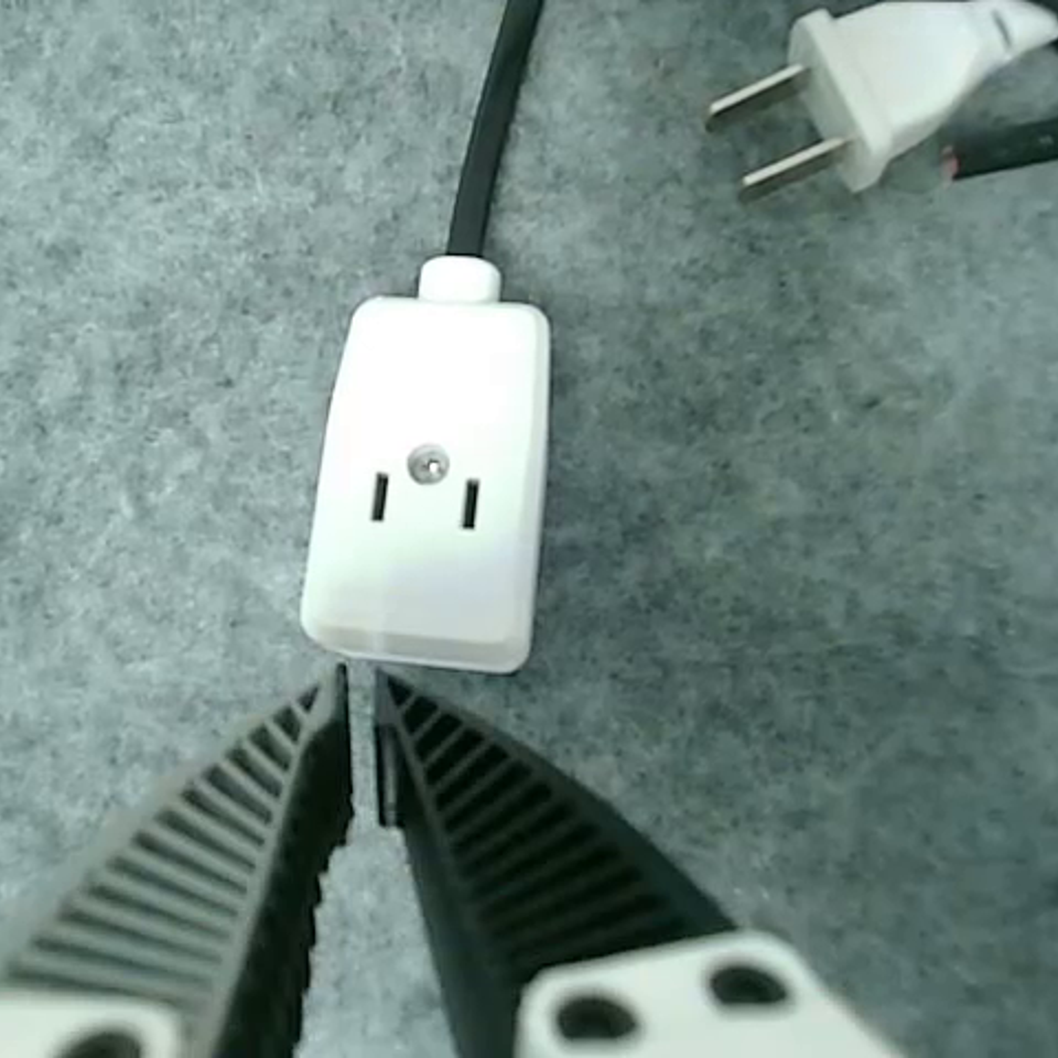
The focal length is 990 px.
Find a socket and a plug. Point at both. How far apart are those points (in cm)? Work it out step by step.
Socket: at (424, 512), depth: about 12.9 cm
Plug: at (865, 78), depth: about 13.5 cm
Difference across the image: about 8.4 cm
Depth difference = 13.5 - 12.9 = 0.6 cm
Straight-line distance = sqrt(difference across the image^2 + depth difference^2) = sqrt(8.4^2 + 0.6^2) = 8.4 cm
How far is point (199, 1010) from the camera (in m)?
0.07
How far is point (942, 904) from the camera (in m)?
0.14
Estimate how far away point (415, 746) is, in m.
0.11
